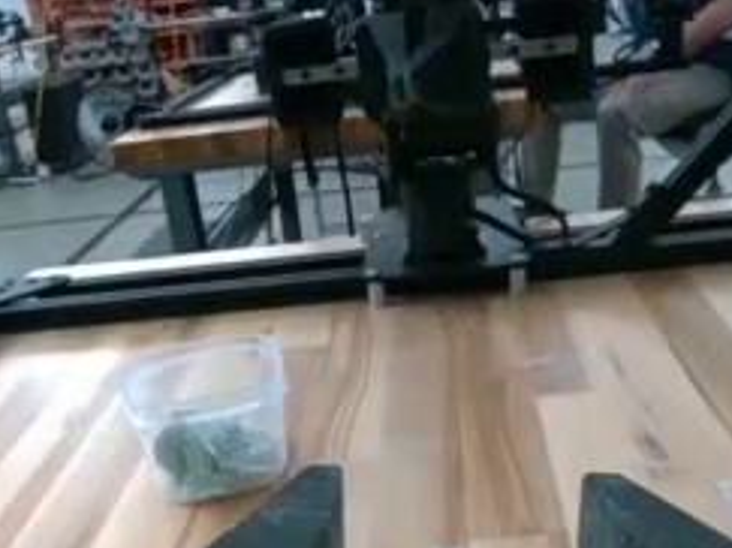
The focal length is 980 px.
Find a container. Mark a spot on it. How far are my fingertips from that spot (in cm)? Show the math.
Where the fingertips would meet: at (478, 526), depth ≈ 11.0 cm
Container: at (236, 450), depth ≈ 49.1 cm
Ahead = object depth - fingertip depth = 49.1 - 11.0 = 38.1 cm
Right of the fingertips ≈ -8.6 cm
Down from the fingertips ≈ 2.8 cm
Straight-line distance = sqrt(ahead^2 + right^2 + down^2) = sqrt(38.1^2 + (-8.6)^2 + 2.8^2) = 39.2 cm
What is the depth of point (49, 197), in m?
4.950
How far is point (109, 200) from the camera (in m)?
4.689
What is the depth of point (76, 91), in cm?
472.1
